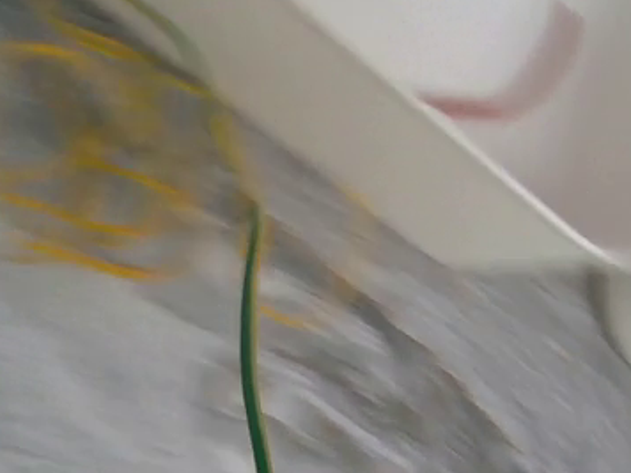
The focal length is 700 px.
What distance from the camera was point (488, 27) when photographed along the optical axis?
1.003 ft

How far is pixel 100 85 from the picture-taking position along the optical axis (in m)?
0.216

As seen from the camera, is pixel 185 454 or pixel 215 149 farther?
pixel 215 149

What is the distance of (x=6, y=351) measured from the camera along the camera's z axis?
187 mm

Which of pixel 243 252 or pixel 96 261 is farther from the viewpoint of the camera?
pixel 243 252

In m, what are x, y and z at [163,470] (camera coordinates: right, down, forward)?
(-0.047, 0.072, 0.205)

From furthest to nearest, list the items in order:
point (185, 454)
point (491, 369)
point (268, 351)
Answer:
point (491, 369) → point (268, 351) → point (185, 454)

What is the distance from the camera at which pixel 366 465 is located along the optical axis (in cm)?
24.5

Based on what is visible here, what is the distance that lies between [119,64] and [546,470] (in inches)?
9.12

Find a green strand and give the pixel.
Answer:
(249, 360)

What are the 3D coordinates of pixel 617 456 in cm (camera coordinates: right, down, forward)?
(13.6, 10.0, 31.7)

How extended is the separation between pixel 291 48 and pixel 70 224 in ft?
0.270

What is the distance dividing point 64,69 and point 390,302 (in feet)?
0.454

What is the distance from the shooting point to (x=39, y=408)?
18.9cm

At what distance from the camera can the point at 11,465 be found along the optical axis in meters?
0.182

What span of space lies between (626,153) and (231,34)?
0.554ft

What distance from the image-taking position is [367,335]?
25.5 cm

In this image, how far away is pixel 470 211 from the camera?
0.215 metres
